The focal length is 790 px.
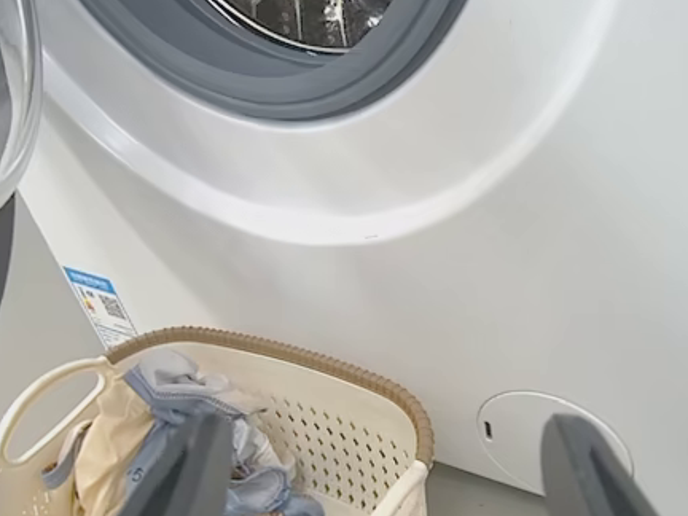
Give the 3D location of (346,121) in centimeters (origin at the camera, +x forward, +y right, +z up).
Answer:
(46.4, 0.2, 7.8)

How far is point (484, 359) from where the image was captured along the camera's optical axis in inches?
19.33

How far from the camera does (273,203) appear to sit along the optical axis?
0.533 m

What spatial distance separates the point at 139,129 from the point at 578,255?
322 millimetres

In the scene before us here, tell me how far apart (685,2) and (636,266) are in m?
0.132

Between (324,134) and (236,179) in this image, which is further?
(236,179)

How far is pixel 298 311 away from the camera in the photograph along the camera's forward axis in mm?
567

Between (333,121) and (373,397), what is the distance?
0.180 meters

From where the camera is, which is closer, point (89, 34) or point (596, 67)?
point (596, 67)

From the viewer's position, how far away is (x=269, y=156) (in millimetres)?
513

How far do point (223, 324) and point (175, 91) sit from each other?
0.636ft

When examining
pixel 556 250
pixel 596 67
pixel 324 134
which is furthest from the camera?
pixel 324 134

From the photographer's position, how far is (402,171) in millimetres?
459

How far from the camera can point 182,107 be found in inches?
20.89

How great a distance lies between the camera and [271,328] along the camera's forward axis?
1.966 feet

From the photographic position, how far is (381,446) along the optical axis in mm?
529

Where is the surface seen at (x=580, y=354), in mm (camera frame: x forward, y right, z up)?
(443, 135, -55)

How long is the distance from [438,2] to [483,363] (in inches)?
8.79

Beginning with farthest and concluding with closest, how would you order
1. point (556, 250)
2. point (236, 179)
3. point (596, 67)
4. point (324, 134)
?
point (236, 179), point (324, 134), point (556, 250), point (596, 67)

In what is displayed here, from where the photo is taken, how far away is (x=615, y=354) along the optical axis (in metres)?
0.429

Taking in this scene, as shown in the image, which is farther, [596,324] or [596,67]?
[596,324]

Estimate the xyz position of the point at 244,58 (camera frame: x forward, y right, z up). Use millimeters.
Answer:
(511, -63, 126)

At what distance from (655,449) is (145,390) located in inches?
12.47
